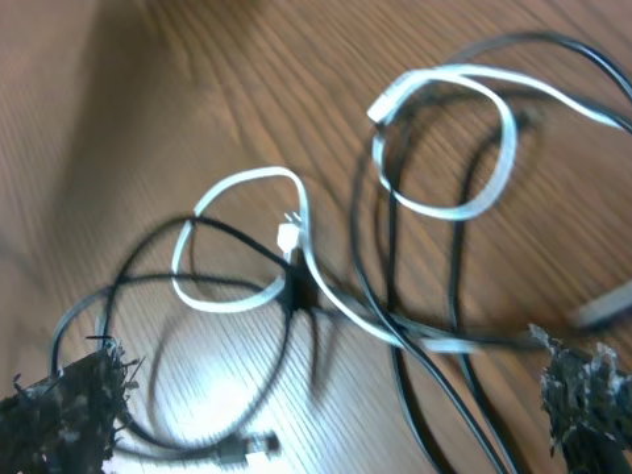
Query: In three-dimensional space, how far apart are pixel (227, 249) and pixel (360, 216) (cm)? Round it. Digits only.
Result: 9
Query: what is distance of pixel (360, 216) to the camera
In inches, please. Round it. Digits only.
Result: 10
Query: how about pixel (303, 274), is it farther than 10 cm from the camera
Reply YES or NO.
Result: YES
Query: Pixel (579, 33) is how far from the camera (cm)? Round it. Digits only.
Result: 25
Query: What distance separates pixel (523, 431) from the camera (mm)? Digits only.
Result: 207
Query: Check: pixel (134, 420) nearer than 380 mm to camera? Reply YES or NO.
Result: YES
